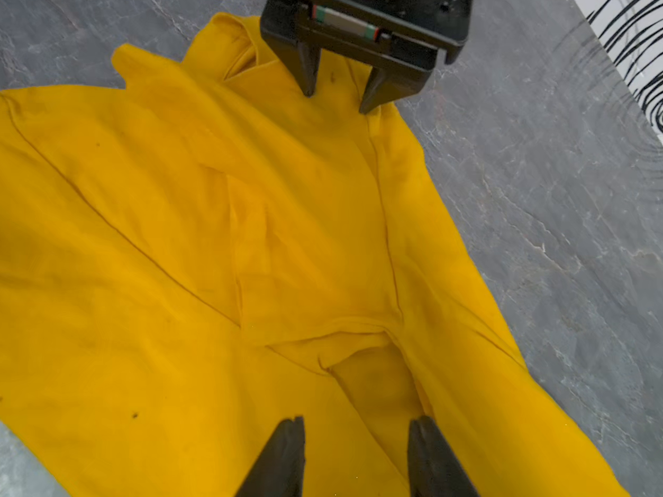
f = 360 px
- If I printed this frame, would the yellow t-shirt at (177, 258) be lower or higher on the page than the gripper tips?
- Higher.
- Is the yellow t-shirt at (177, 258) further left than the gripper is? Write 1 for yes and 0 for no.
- 1
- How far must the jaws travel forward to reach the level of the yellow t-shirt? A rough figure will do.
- 9 centimeters.
